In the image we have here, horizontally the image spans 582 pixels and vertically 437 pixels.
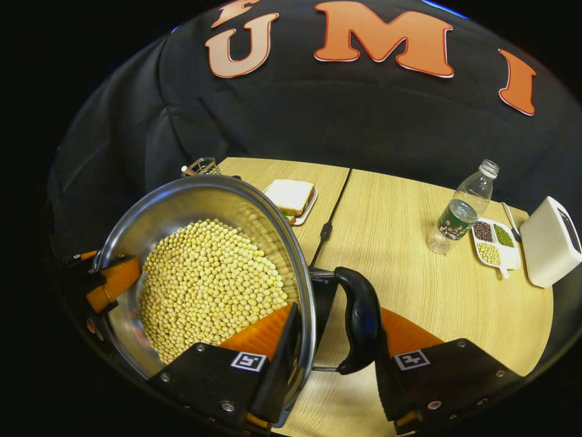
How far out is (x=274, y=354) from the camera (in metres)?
0.070

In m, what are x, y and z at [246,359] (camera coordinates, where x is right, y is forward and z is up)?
(-0.027, 0.059, -0.074)

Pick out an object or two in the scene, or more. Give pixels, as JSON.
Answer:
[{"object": "water bottle", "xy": [464, 209]}, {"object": "black cable", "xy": [326, 230]}, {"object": "black induction cooktop", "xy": [323, 292]}, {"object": "pot", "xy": [180, 198]}, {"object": "wooden table", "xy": [398, 243]}, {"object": "white box", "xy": [551, 241]}]

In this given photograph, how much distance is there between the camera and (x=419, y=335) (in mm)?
63

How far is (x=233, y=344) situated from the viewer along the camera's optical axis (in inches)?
3.00

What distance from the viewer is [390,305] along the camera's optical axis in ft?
0.787

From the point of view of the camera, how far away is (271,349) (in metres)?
0.075

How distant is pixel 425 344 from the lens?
0.052 m

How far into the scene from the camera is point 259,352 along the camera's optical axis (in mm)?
71

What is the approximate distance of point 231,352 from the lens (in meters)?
0.064
